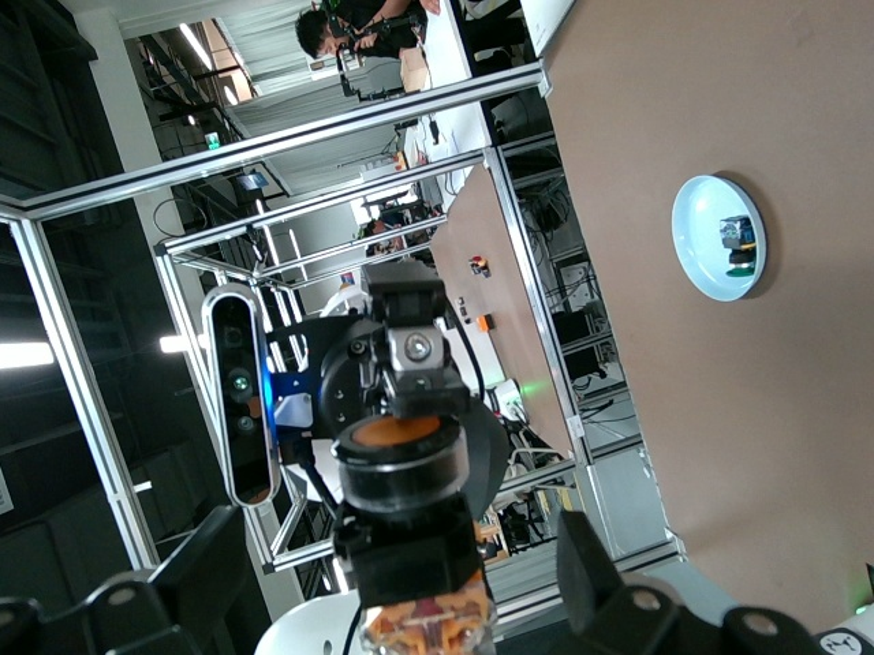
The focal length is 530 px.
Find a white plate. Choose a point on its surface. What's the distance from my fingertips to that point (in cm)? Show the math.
Where the fingertips would meet: pixel (405, 521), depth ~ 16.4 cm
White plate: pixel (708, 198), depth ~ 75.0 cm
Ahead = object depth - fingertip depth = 75.0 - 16.4 = 58.6 cm
Right of the fingertips ~ 39.3 cm
Down from the fingertips ~ -24.7 cm
Straight-line distance = sqrt(ahead**2 + right**2 + down**2) = sqrt(58.6**2 + 39.3**2 + (-24.7)**2) = 74.8 cm
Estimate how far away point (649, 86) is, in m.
0.82
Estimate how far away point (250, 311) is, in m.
0.27
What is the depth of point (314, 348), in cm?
30.6
